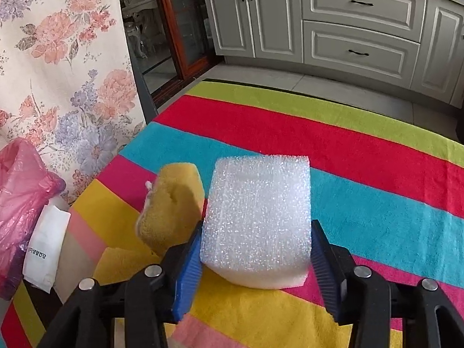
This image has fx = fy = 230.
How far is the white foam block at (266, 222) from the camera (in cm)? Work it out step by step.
Physical span ≈ 5.1 cm
Edges: (204, 222), (310, 222)
Span in pixels = 310 − 204 = 106 px
Distance = focal length × physical span / span in pixels = 230 × 5.1 / 106 = 11.1 cm
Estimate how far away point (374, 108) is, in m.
1.262
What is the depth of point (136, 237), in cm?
18.0
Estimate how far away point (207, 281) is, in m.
0.151
